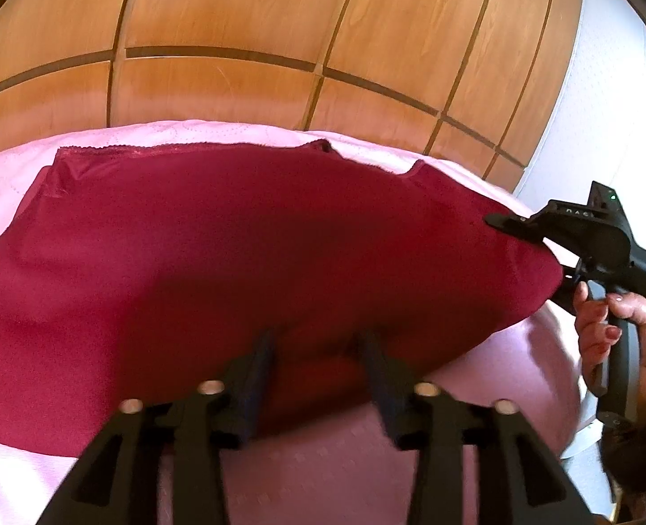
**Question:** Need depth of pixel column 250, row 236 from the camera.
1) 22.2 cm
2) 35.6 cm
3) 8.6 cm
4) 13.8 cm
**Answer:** 4

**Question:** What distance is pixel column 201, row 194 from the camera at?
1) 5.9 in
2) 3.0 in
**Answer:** 1

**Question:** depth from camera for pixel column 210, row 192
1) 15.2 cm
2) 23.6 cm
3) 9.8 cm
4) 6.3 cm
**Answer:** 1

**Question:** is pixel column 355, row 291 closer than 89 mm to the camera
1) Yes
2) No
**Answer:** 2

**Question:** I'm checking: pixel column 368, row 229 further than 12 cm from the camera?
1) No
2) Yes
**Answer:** 2

